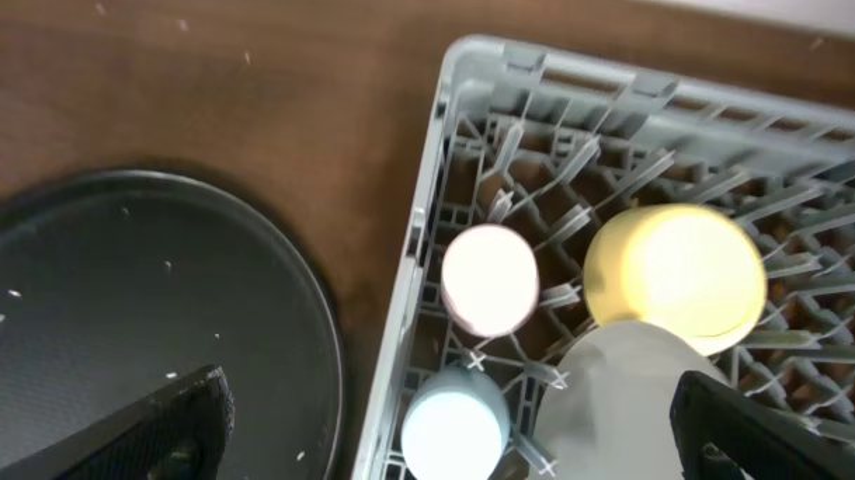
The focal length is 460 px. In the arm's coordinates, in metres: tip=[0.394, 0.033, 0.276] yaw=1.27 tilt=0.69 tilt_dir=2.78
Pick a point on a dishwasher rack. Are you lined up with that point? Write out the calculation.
Dishwasher rack: pixel (559, 141)
Going straight down, the gripper lands at: (428, 361)
Gap right in the picture: about 0.111 m
Gap up in the picture: about 0.187 m
Picture right, in the arm's axes = (cos(yaw), sin(yaw)) = (cos(1.27), sin(1.27)) = (0.296, 0.955)
Picture up, in the arm's axes = (-sin(yaw), cos(yaw)) = (-0.955, 0.296)
Move = gap right * picture right + gap up * picture up = 0.111 * (0.296, 0.955) + 0.187 * (-0.955, 0.296) = (-0.146, 0.161) m
Target = tip + move = (0.394, 0.033) + (-0.146, 0.161) = (0.248, 0.194) m
Length of the move = sqrt((-0.146)^2 + 0.161^2) = 0.217 m
Lined up (within 0.02 m)? 0.217 >= 0.02, so no
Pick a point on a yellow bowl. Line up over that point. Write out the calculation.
Yellow bowl: pixel (671, 263)
Going straight down, the gripper lands at: (428, 361)
Gap right in the picture: about 0.157 m
Gap up in the picture: about 0.065 m
Picture right, in the arm's axes = (cos(yaw), sin(yaw)) = (cos(1.27), sin(1.27)) = (0.296, 0.955)
Picture up, in the arm's axes = (-sin(yaw), cos(yaw)) = (-0.955, 0.296)
Move = gap right * picture right + gap up * picture up = 0.157 * (0.296, 0.955) + 0.065 * (-0.955, 0.296) = (-0.016, 0.169) m
Target = tip + move = (0.394, 0.033) + (-0.016, 0.169) = (0.378, 0.202) m
Length of the move = sqrt((-0.016)^2 + 0.169^2) = 0.170 m
Lined up to begin with (within 0.02 m)? 0.170 >= 0.02, so no
